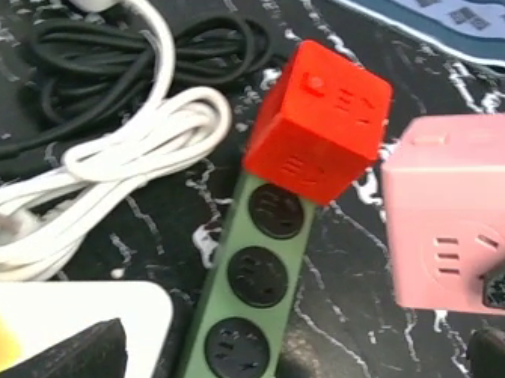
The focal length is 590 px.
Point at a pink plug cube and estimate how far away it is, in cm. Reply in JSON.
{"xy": [472, 182], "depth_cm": 19.5}
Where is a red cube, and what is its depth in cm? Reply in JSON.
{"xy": [321, 122], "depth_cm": 31.0}
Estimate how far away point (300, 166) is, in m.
0.333
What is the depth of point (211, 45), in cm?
39.9
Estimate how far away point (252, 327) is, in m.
0.316
